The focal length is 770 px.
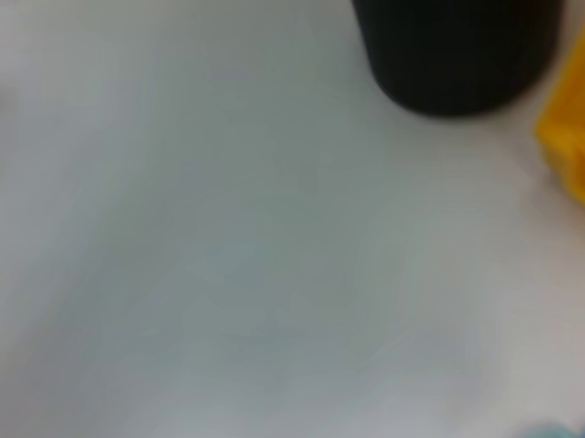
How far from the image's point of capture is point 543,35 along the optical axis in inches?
11.65

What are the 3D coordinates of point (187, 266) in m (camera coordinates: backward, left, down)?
(-0.334, 0.046, 0.021)

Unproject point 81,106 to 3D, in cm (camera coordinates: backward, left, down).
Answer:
(-37.6, 10.3, -5.5)

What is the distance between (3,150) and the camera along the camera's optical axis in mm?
378

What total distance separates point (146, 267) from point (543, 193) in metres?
0.169

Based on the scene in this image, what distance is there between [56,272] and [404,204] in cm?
15.9

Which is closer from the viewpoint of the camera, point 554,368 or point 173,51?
point 554,368

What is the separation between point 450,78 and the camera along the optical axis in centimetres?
30.0

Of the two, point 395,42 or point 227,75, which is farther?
point 227,75

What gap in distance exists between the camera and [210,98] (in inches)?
14.16

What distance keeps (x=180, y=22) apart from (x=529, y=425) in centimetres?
24.1

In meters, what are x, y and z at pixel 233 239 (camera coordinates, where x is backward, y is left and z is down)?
(-0.333, 0.026, 0.009)

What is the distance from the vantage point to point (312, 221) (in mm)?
327

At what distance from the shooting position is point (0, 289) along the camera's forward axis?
13.91 inches

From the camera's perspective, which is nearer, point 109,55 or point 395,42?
point 395,42

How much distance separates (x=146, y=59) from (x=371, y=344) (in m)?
0.178

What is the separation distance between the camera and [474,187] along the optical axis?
1.033ft

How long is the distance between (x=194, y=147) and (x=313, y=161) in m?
0.057

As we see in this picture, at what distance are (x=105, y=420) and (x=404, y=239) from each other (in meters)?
0.145

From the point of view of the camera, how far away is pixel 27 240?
35.8cm

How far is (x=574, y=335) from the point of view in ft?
0.947
